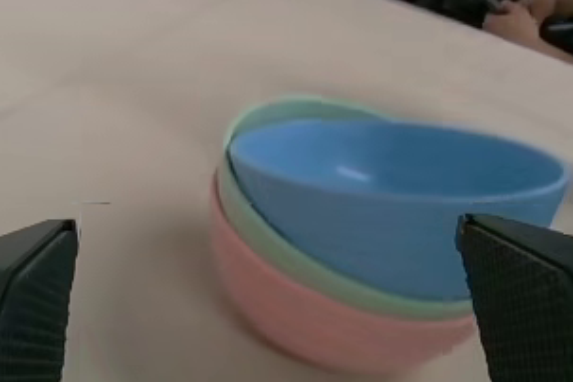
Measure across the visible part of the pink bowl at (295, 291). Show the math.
Actual size ≈ 9.1 cm
Edges: (213, 250), (429, 359)
Apparent size = √((429 − 213)² + (359 − 250)²) = 242 px
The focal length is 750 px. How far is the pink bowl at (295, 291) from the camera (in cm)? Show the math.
Depth = focal length × actual size / apparent size = 750 × 9.1 / 242 = 28.2 cm
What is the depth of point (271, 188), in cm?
26.5
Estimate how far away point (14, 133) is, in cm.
42.1
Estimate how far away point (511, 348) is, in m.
0.088
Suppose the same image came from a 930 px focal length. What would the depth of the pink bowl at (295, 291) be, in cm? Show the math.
Depth = focal length × actual size / apparent size = 930 × 9.1 / 242 = 35.0 cm
